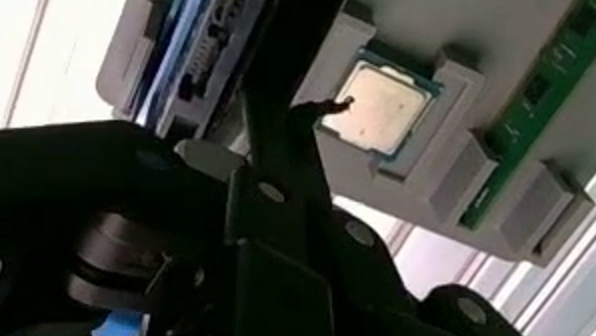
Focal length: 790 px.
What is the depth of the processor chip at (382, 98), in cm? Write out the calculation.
Physical span ≈ 3.3 cm
Edge pixels: (355, 145), (399, 71)
Span in the image = √((399 - 355)² + (145 - 71)²) = 86 px
Distance from the camera = focal length × physical span / span in the image = 790 × 3.3 / 86 = 30.3 cm
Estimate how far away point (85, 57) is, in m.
0.318
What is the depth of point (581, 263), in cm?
36.0
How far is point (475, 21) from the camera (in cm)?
29.7
